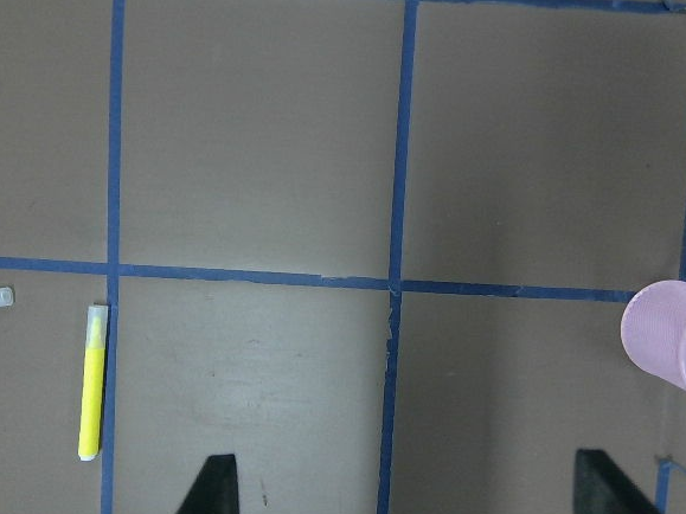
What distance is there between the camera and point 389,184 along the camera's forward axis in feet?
1.501

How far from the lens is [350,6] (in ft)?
1.482

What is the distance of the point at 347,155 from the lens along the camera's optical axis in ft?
1.502

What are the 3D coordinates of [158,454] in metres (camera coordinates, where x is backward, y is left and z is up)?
(-0.477, 0.160, -0.171)

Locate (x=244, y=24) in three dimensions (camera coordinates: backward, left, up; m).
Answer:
(-0.456, 0.080, 0.191)

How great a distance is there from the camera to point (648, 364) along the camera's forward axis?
41.9 centimetres

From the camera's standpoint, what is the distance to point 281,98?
458mm

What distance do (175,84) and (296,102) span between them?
101 millimetres

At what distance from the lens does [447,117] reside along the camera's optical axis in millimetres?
453

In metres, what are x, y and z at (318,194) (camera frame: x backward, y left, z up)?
(-0.460, 0.021, 0.052)

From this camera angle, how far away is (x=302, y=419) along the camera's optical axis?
47.1cm

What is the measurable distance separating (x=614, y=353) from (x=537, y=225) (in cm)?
12.7

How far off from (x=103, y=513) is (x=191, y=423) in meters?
0.113

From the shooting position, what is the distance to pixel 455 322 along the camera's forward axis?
461mm

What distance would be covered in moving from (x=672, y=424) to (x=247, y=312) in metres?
0.375

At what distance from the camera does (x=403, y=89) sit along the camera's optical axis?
45.3cm

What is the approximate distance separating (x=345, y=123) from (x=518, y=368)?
0.252m

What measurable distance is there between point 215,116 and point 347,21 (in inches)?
5.26
